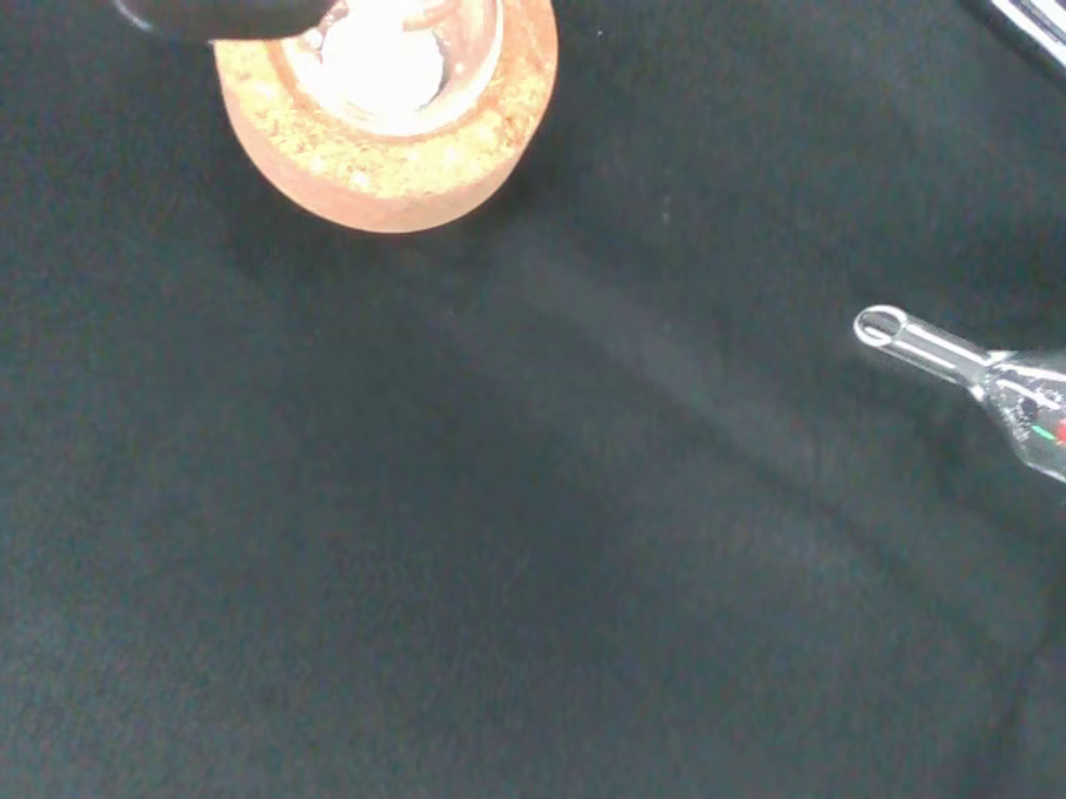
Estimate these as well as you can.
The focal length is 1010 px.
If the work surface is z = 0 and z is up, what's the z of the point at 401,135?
About 29 millimetres.
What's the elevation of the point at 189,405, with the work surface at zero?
About 0 millimetres.
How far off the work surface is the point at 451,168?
About 29 millimetres.
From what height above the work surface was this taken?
About 252 millimetres.
